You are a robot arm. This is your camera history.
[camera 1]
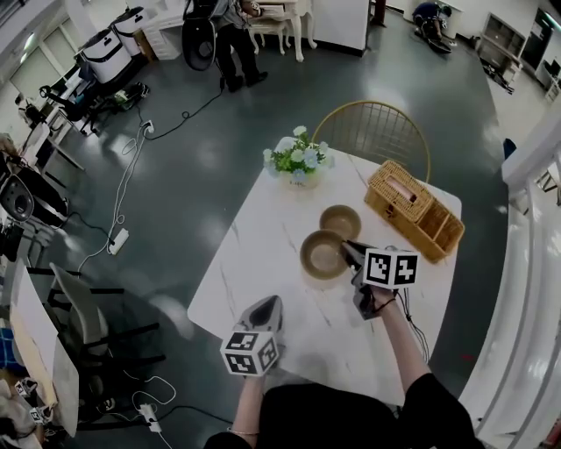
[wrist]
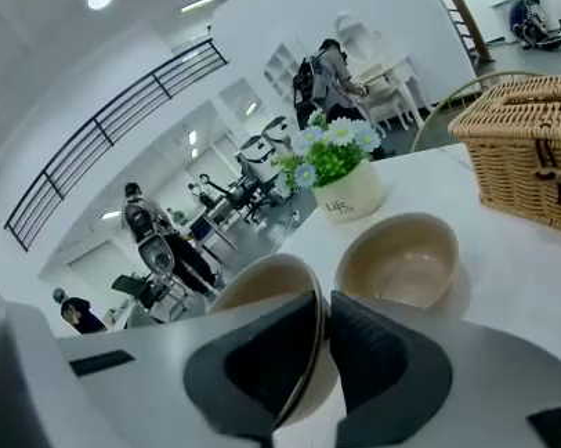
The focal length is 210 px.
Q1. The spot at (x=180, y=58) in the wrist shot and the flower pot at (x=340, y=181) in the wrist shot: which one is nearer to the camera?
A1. the flower pot at (x=340, y=181) in the wrist shot

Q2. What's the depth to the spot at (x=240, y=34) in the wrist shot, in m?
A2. 2.86 m

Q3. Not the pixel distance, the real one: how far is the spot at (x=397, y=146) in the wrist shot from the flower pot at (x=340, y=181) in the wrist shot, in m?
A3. 1.98 m

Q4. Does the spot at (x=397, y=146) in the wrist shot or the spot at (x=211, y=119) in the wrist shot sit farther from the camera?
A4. the spot at (x=211, y=119) in the wrist shot

